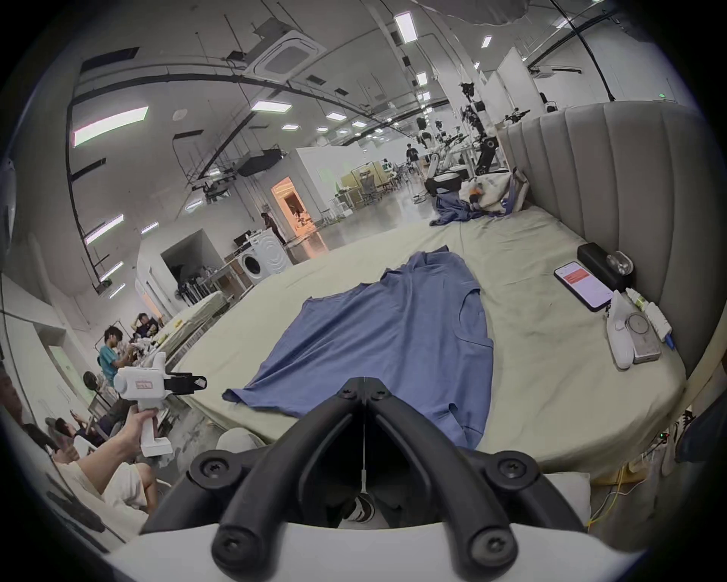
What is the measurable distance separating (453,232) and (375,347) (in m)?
0.595

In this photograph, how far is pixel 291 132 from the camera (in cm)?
616.8

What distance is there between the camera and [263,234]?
325.6 centimetres

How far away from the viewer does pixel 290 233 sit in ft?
23.951

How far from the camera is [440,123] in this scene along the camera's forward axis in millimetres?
3734

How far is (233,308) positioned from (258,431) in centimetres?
125.7

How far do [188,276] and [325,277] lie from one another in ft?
24.175

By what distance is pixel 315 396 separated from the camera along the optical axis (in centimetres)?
39.9

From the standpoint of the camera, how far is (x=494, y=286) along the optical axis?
439 millimetres

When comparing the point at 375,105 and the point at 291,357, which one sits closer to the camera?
the point at 291,357

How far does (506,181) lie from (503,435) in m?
0.924

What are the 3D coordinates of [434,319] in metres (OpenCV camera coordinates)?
(0.155, 0.062, 0.450)

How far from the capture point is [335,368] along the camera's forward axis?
1.481 ft

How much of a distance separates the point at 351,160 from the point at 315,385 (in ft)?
26.912

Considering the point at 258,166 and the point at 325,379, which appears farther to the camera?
the point at 258,166

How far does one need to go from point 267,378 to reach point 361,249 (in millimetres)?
826

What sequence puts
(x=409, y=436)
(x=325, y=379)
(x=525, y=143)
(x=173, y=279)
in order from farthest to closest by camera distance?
(x=173, y=279) → (x=525, y=143) → (x=325, y=379) → (x=409, y=436)

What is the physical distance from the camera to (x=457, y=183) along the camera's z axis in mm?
3472

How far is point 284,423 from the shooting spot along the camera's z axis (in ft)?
1.205

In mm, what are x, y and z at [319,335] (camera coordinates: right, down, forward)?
(-124, 123, 587)

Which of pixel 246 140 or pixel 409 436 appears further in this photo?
pixel 246 140

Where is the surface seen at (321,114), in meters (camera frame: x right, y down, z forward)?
(-1.472, -6.247, 5.853)

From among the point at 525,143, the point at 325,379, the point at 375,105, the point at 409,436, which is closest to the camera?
the point at 409,436
